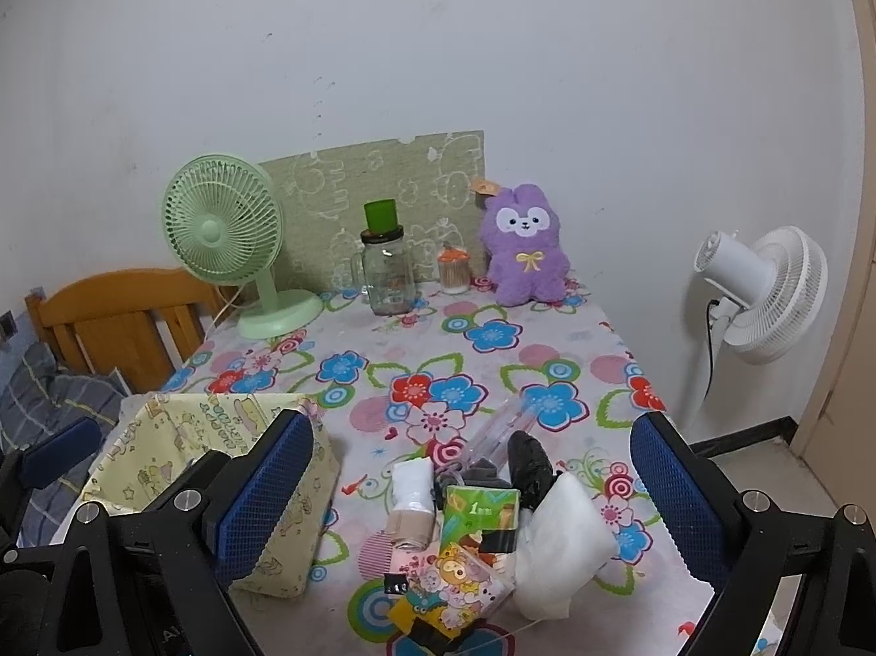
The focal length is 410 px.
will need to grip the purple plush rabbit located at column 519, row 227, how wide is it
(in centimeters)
12.1
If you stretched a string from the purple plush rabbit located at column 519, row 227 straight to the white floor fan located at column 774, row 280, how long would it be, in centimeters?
50.5
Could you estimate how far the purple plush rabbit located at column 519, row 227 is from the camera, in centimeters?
66.9
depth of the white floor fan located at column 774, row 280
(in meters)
0.609
